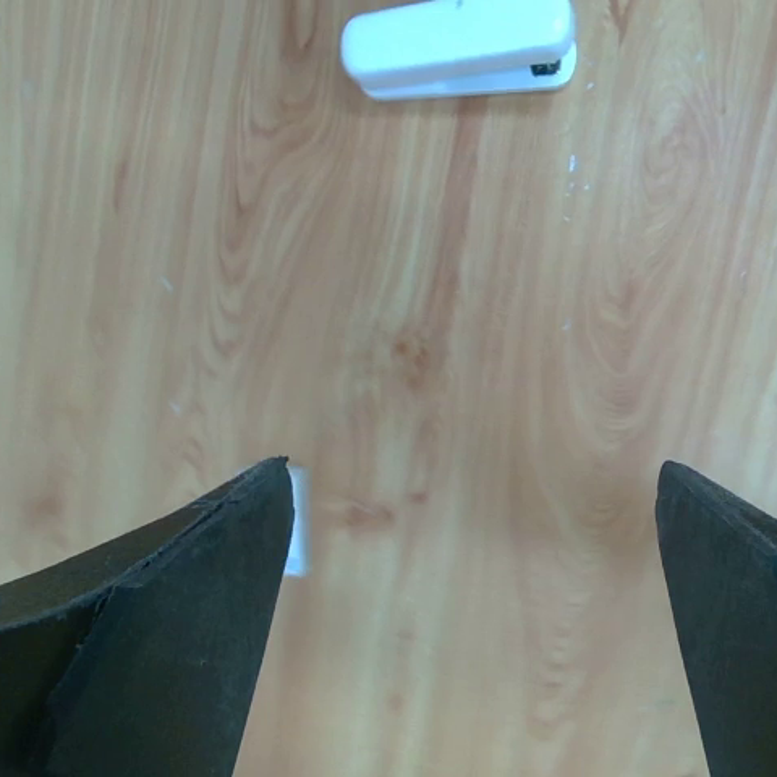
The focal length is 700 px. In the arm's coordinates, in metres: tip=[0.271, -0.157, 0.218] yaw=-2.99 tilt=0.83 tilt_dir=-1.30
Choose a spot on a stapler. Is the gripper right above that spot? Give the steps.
Stapler: pixel (441, 47)
Going straight down, the gripper lands at: (526, 401)
Gap right in the image ≈ -0.037 m
Gap up in the image ≈ 0.157 m
Image right, in the arm's axes = (cos(yaw), sin(yaw)) = (cos(-2.99), sin(-2.99)) = (-0.989, -0.151)
Image up, in the arm's axes = (-sin(yaw), cos(yaw)) = (0.151, -0.989)
Move = gap right × image right + gap up × image up = -0.037 × (-0.989, -0.151) + 0.157 × (0.151, -0.989) = (0.060, -0.150) m
Goal = tip + move = (0.271, -0.157) + (0.060, -0.150) = (0.331, -0.307) m
Length of the move = √(0.060² + (-0.150)²) = 0.162 m
Lined up (within 0.02 m)? 0.162 ≥ 0.02, so no
